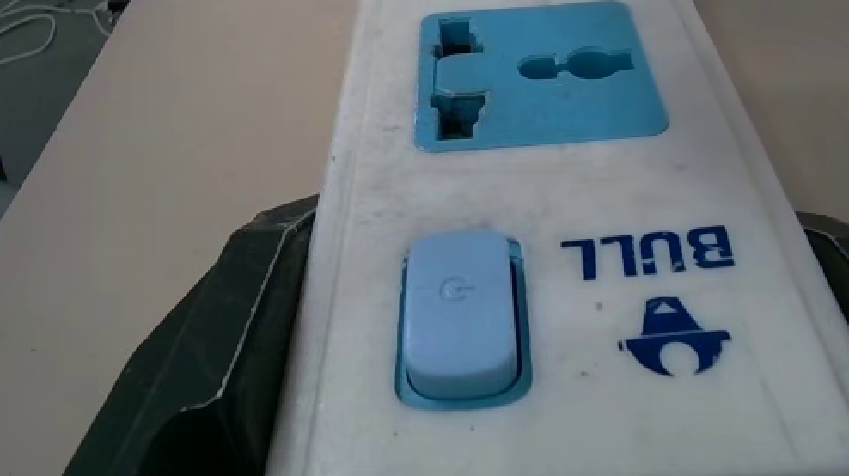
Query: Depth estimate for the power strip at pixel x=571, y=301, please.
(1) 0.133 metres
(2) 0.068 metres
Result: (2)
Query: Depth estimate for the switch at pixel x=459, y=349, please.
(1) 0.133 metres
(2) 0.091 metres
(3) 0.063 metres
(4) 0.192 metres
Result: (3)
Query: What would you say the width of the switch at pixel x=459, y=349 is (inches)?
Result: 0.4 inches
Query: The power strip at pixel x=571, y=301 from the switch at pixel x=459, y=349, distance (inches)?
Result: 0.5 inches
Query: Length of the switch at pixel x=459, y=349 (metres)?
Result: 0.017 metres
